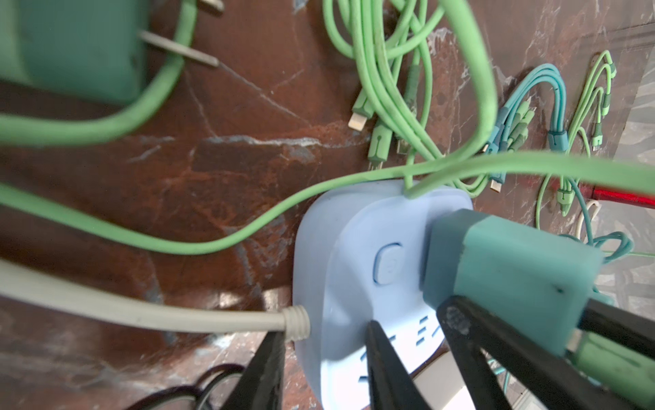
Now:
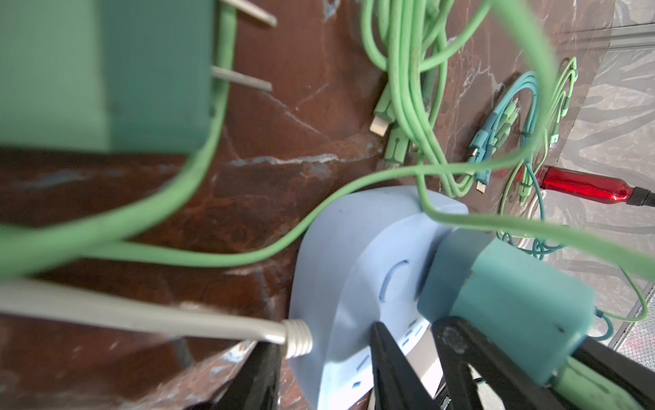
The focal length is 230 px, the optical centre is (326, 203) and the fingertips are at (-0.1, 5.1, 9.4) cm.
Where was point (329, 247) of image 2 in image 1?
[317, 232]
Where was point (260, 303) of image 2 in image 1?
[245, 286]
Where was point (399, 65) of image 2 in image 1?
[364, 50]
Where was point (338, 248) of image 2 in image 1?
[324, 230]
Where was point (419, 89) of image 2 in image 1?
[389, 74]
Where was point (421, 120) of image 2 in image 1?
[398, 106]
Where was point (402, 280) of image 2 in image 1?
[396, 263]
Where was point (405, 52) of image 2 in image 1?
[368, 36]
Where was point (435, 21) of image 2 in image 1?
[404, 9]
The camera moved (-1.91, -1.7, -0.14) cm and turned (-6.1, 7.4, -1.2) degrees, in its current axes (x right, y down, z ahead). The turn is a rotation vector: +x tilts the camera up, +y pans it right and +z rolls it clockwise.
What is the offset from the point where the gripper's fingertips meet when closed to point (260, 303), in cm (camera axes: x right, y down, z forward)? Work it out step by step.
Match in image 1: (245, 286)
Lens distortion: small
Without the rotation = (245, 286) rotated by (6.1, -7.4, 1.2) degrees = (212, 261)
Shift in x = 212 − 260 = -48 px
Pixels from centre = 212 − 326 = -114 px
Depth = (focal length × move right − pixels from centre × move ahead) ÷ shift = (230 × (-1.91) − (-114) × (-0.14)) ÷ (-48) = (-439.3 − 15.96) ÷ (-48) = -455.26 ÷ (-48) = 9.5 cm
Right of the camera ≈ -2.7 cm
Down from the camera ≈ 3.8 cm
Offset = (right, down, depth) − fingertips = (-2.7, 3.8, 9.5) − (-0.1, 5.1, 9.4) = (-2.6, -1.3, 0.1) cm
Between the fingers? maybe
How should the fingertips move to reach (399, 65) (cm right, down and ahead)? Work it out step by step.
Match in image 1: (364, 50)
Lens distortion: small
Without the rotation = (364, 50) rotated by (6.1, -7.4, 1.2) degrees = (339, 15)
Shift in x = 339 − 399 = -60 px
Pixels from centre = 339 − 326 = 13 px
Depth = (focal length × move right − pixels from centre × move ahead) ÷ shift = (230 × (-1.91) − 13 × (-0.14)) ÷ (-60) = (-439.3 − (-1.82)) ÷ (-60) = -437.48 ÷ (-60) = 7.3 cm
Right of the camera ≈ 2.3 cm
Down from the camera ≈ -4.1 cm
Offset = (right, down, depth) − fingertips = (2.3, -4.1, 7.3) − (-0.1, 5.1, 9.4) = (2.4, -9.2, -2.1) cm
Between the fingers? no
